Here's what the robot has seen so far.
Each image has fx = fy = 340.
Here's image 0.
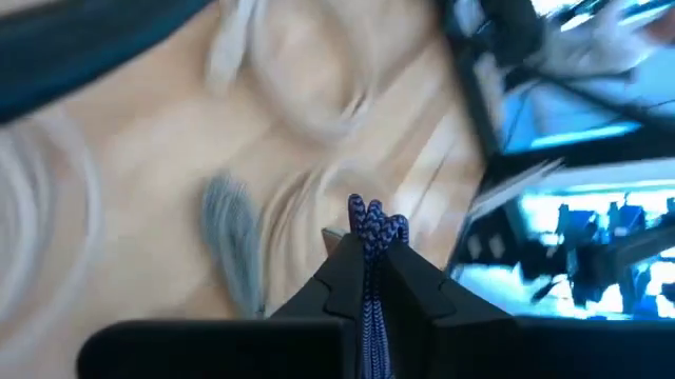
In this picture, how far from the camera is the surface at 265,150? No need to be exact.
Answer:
Around 0.24m.
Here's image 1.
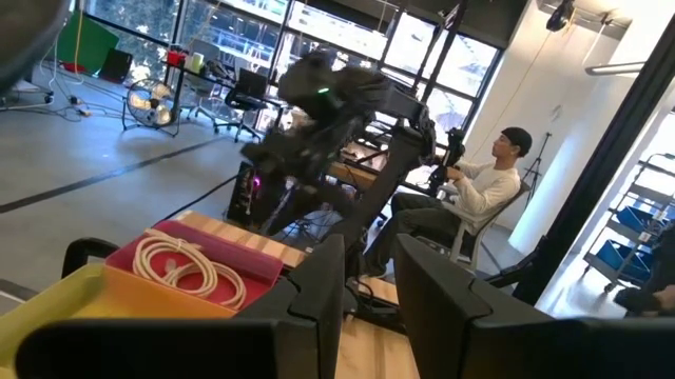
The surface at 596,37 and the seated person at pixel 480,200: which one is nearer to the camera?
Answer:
Closer: the seated person at pixel 480,200
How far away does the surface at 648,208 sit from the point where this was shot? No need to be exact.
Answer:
It's 3.69m away.
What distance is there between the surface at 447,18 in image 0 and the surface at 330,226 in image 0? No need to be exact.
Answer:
About 0.37m apart.
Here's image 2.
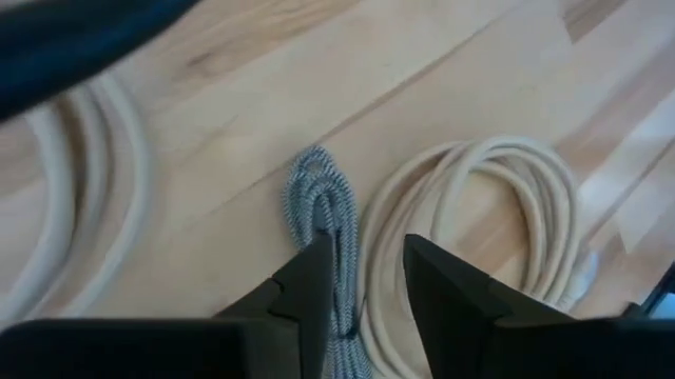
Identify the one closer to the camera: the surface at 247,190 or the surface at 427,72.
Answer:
the surface at 247,190
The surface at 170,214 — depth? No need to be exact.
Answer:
The camera is 0.14m from the surface at 170,214.
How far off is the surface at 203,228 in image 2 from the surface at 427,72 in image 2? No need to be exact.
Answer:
Roughly 0.14m in a straight line.
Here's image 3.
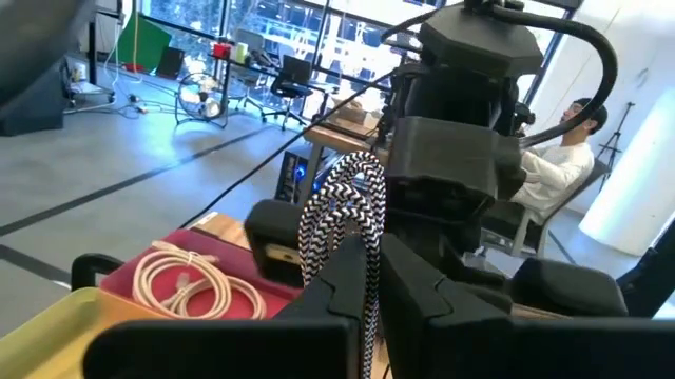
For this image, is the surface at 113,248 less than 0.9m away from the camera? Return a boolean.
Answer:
False
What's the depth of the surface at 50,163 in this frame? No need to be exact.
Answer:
Roughly 2.45m.
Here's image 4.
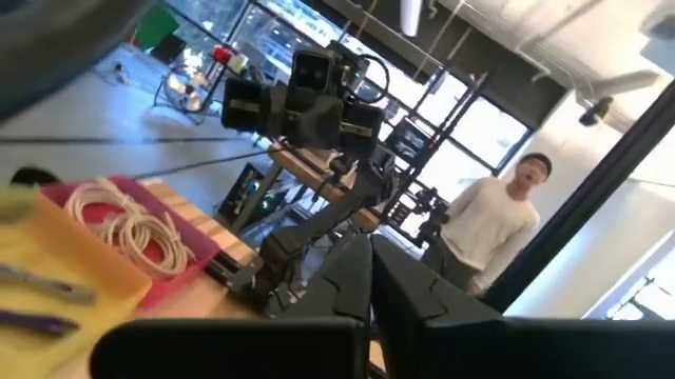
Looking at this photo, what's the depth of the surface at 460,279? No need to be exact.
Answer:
It's 2.00m away.
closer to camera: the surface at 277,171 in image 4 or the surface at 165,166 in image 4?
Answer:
The nearer one is the surface at 277,171 in image 4.
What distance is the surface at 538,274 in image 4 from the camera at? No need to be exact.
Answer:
It's about 0.58m away.
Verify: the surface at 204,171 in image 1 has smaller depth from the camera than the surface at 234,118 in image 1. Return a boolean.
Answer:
True
